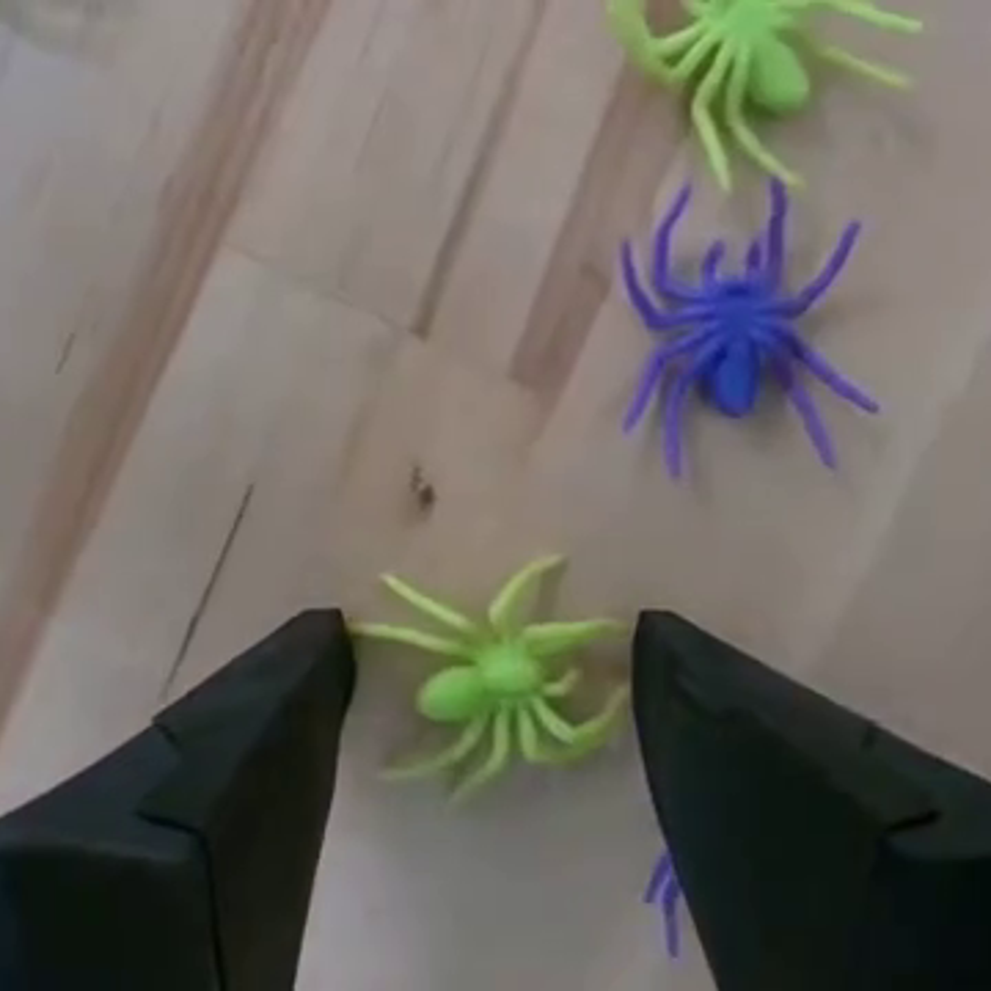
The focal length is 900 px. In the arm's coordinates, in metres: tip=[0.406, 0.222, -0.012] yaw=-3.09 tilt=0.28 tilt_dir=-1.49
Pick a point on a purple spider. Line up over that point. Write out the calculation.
Purple spider: at (728, 315)
Going straight down, the gripper lands at: (495, 658)
Offset right in the picture ≈ 0.026 m
Offset up in the picture ≈ 0.042 m
Picture right, in the arm's axes = (cos(yaw), sin(yaw)) = (cos(-3.09), sin(-3.09)) = (-0.999, -0.052)
Picture up, in the arm's axes = (-sin(yaw), cos(yaw)) = (0.052, -0.999)
Move = offset right × picture right + offset up × picture up = 0.026 × (-0.999, -0.052) + 0.042 × (0.052, -0.999) = (-0.024, -0.043) m
New position = tip + move = (0.406, 0.222) + (-0.024, -0.043) = (0.382, 0.179) m
Distance to move = √((-0.024)² + (-0.043)²) = 0.049 m
Lined up before the move (within 0.02 m)? 0.049 ≥ 0.02, so no
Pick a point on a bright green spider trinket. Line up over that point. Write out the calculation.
Bright green spider trinket: at (733, 53)
Going straight down, the gripper lands at: (495, 658)
Offset right in the picture ≈ 0.026 m
Offset up in the picture ≈ 0.071 m
Picture right, in the arm's axes = (cos(yaw), sin(yaw)) = (cos(-3.09), sin(-3.09)) = (-0.999, -0.052)
Picture up, in the arm's axes = (-sin(yaw), cos(yaw)) = (0.052, -0.999)
Move = offset right × picture right + offset up × picture up = 0.026 × (-0.999, -0.052) + 0.071 × (0.052, -0.999) = (-0.022, -0.072) m
New position = tip + move = (0.406, 0.222) + (-0.022, -0.072) = (0.384, 0.150) m
Distance to move = √((-0.022)² + (-0.072)²) = 0.075 m
Lined up before the move (within 0.02 m)? 0.075 ≥ 0.02, so no
